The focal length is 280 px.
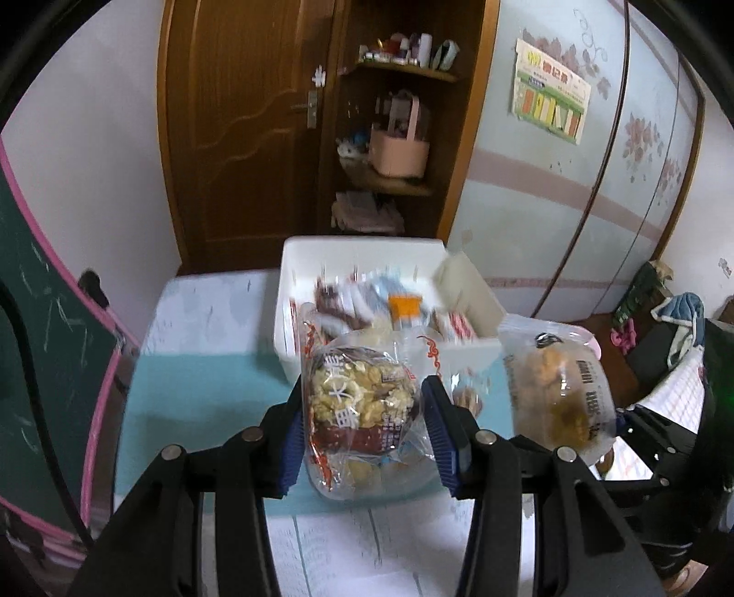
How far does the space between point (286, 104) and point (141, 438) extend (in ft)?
4.437

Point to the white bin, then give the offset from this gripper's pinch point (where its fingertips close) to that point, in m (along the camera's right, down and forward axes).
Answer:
(303,276), offset (-0.110, -0.097, 0.361)

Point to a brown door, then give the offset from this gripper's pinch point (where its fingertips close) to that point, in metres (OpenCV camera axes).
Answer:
(239, 115), offset (-0.591, -0.953, 0.859)

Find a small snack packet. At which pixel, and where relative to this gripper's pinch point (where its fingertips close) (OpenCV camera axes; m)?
(468, 395), offset (0.132, 0.073, 0.202)

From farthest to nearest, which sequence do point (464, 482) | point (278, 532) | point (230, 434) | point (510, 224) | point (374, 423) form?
1. point (510, 224)
2. point (230, 434)
3. point (278, 532)
4. point (374, 423)
5. point (464, 482)

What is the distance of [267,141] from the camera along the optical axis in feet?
3.672

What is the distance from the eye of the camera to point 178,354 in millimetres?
352

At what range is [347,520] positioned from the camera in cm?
23.3

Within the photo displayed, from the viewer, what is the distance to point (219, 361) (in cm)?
35.7

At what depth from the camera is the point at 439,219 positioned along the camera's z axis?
2.914 ft

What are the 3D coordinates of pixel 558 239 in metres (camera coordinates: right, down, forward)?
(0.898, -0.335, 1.053)

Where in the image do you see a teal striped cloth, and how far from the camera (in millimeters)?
(202, 381), 328 millimeters

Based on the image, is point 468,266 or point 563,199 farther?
point 563,199

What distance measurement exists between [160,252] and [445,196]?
4.454ft

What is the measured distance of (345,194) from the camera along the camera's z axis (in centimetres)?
129.5

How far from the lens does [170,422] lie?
275mm

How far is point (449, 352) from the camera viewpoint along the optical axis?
12.86 inches

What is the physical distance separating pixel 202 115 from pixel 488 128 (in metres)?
1.237

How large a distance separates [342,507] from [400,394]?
22.8cm

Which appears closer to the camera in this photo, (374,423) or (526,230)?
(374,423)

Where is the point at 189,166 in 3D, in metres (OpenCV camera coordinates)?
(-0.894, -0.735, 1.087)
